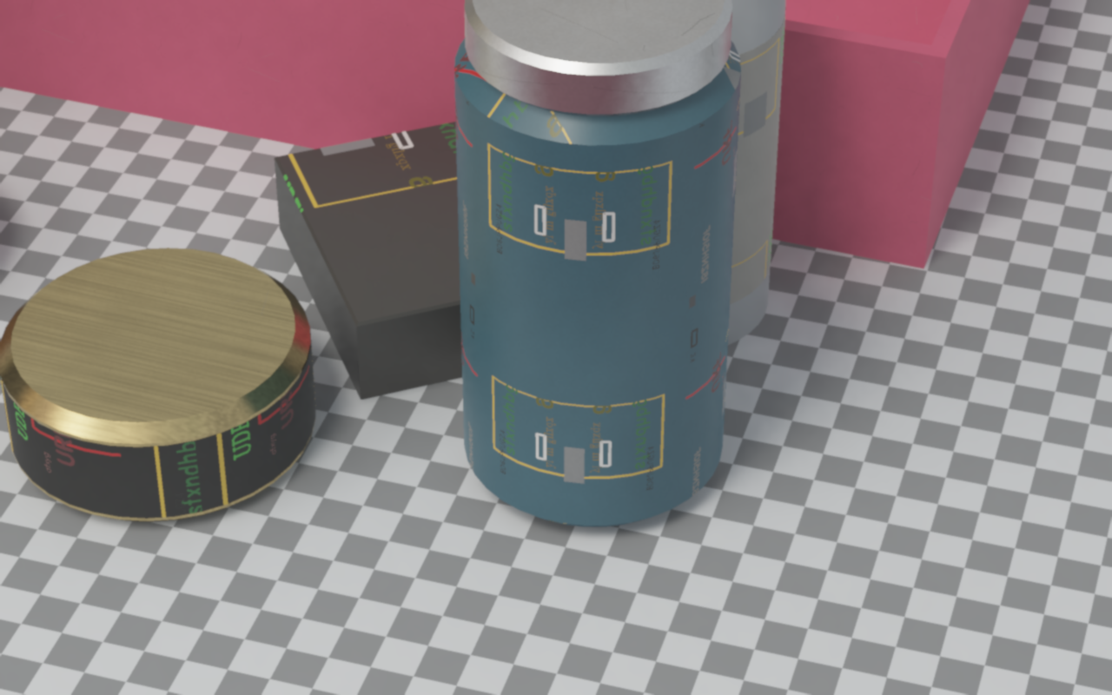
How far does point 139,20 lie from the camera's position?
88.5cm

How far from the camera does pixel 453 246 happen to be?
0.805 metres

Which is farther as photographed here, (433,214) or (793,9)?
(793,9)

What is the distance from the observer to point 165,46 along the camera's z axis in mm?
888

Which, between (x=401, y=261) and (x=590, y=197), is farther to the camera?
(x=401, y=261)

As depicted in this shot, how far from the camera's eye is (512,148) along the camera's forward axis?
677 mm

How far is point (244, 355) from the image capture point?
75.4cm

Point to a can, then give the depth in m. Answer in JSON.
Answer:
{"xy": [158, 384], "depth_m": 0.744}

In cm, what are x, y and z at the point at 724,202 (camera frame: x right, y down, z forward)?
(4.2, -3.6, 70.3)

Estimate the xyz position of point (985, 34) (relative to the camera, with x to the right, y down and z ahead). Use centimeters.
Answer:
(13.3, -9.7, 86.9)

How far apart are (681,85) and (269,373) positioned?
150 millimetres

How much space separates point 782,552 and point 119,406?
18.0 centimetres

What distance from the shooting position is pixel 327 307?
810 mm

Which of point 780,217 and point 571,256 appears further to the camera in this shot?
point 780,217

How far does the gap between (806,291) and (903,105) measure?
0.210 feet

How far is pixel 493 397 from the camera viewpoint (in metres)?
0.732

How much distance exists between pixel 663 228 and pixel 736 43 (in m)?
0.083

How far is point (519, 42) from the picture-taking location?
0.667 metres
